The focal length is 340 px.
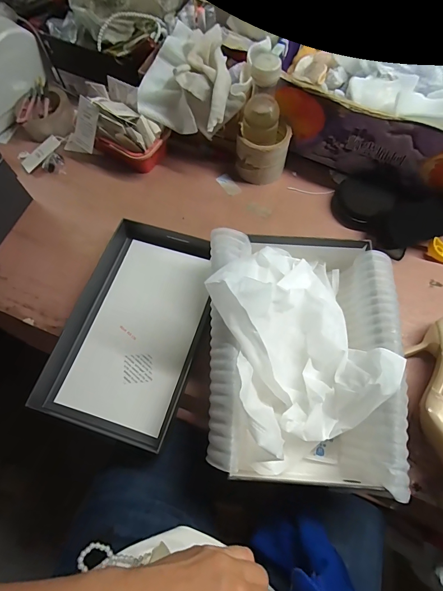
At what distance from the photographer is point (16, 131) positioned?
66.8 centimetres

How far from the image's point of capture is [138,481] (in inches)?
17.09

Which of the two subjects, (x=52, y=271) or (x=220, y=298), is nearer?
(x=220, y=298)

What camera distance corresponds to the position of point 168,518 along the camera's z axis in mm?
410

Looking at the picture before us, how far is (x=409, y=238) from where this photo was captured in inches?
21.00

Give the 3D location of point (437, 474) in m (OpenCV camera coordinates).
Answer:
(0.274, 0.227, 0.427)

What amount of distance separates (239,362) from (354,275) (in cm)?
20.9

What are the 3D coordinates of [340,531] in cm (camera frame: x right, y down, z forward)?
(14.6, 29.1, 41.6)

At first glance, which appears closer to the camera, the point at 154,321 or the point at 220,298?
the point at 220,298

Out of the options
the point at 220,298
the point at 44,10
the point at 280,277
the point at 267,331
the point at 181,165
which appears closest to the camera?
the point at 220,298

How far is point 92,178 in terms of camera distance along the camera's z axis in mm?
631

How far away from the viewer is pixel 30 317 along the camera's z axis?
1.706ft

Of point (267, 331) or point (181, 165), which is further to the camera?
point (181, 165)

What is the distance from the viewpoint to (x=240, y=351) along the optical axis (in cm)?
39.2

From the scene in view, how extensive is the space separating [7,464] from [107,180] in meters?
0.97

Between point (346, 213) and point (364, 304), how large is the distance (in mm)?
197

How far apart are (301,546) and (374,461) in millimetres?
126

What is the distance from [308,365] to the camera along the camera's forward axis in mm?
415

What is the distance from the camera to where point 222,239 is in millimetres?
450

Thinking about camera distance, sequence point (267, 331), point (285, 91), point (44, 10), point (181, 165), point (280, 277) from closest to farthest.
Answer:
point (267, 331)
point (280, 277)
point (285, 91)
point (181, 165)
point (44, 10)

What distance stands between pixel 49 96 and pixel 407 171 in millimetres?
678

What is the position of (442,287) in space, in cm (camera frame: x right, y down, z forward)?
(34.3, -1.2, 52.4)

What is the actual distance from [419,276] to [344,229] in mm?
139
